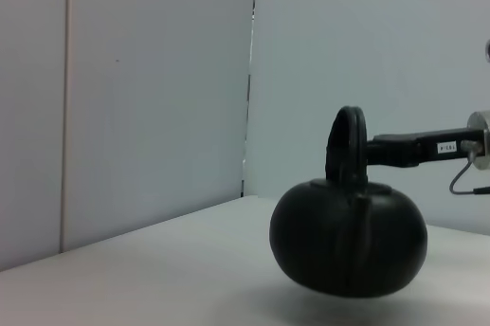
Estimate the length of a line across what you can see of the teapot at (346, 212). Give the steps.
Physical size ≈ 10.8 cm
Edge pixels: (273, 254), (389, 188)
Size in pixels = √((389 − 273)² + (254 − 188)²) = 133 px
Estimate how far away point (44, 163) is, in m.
0.59
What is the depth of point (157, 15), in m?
0.72
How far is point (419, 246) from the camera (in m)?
0.44
